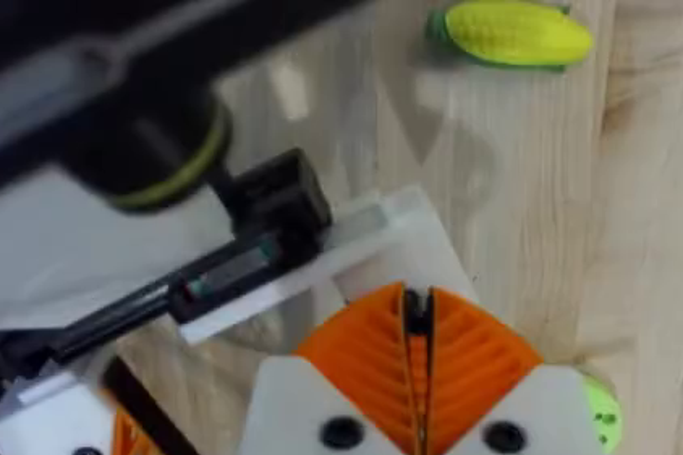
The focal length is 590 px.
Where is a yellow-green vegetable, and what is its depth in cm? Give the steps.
Pixel: (512, 33)
Edges: (424, 30), (591, 38)
Size in the image = √((591 - 424)² + (38 - 30)²) = 167 px
True size ≈ 8.9 cm
Depth = focal length · true size / size in the image = 590 · 8.9 / 167 = 31.4 cm
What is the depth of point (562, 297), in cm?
40.2
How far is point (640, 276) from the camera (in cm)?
40.1
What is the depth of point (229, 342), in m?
0.393
